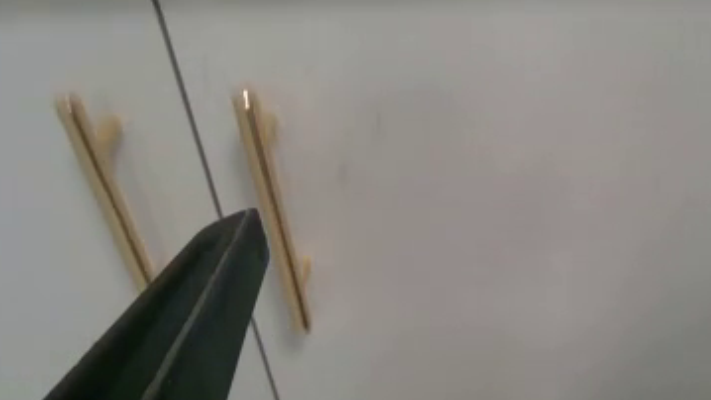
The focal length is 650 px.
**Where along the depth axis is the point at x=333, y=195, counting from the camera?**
I'd say 34.2 cm.

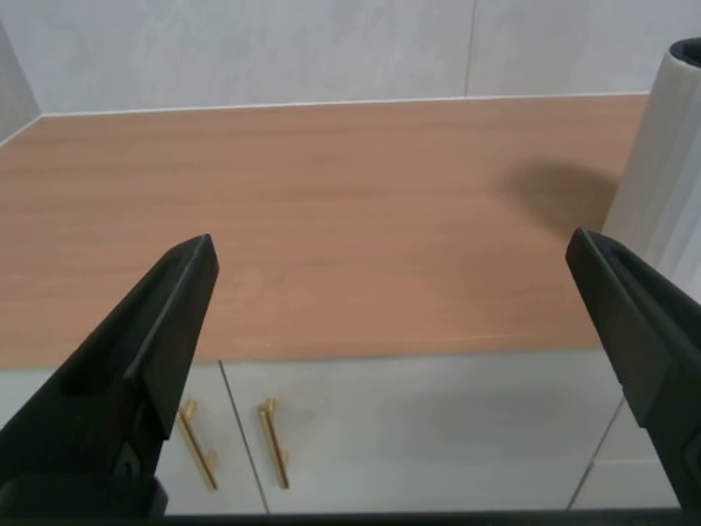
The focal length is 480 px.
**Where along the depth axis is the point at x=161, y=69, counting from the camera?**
I'd say 83.2 cm.

